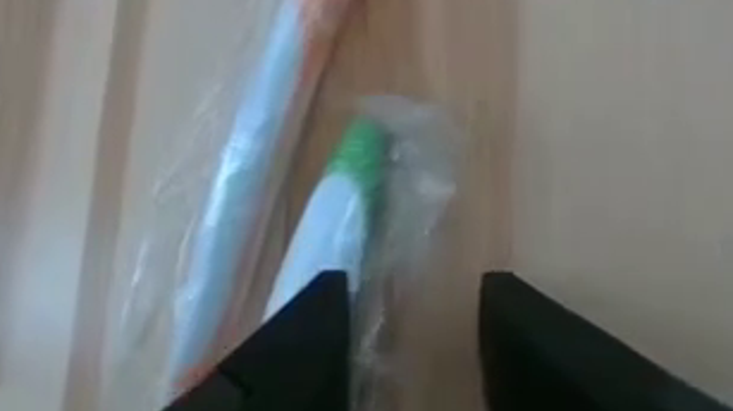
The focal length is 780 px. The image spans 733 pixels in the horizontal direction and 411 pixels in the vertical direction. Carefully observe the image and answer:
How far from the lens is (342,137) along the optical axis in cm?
12.7

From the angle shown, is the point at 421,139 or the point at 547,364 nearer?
the point at 547,364

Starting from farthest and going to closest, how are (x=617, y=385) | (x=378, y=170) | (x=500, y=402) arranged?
(x=378, y=170) → (x=500, y=402) → (x=617, y=385)

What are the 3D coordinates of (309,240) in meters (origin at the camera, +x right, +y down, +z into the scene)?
(-0.009, 0.005, 0.119)

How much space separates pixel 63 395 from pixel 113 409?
12 millimetres

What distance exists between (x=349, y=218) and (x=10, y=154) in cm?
8.3

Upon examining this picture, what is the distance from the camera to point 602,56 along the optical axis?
0.113 meters

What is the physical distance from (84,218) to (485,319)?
0.276ft

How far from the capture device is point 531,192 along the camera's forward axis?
11.3 centimetres

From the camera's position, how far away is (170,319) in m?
0.133

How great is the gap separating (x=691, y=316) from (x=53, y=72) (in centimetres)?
12.8

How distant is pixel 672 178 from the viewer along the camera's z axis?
0.106 metres

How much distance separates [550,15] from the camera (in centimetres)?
11.8

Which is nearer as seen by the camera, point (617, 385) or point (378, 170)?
point (617, 385)

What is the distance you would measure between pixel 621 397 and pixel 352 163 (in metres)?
0.061

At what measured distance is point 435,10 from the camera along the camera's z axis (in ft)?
0.413

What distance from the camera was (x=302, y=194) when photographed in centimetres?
12.8

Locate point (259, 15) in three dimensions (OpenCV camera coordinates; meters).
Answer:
(-0.020, -0.035, 0.140)

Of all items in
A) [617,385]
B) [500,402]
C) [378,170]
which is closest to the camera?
[617,385]

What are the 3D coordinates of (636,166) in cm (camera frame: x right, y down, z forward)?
(3.7, -0.5, 10.8)

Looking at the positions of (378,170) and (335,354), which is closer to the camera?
(335,354)

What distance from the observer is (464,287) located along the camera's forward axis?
0.114m

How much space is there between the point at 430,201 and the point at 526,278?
0.061 ft
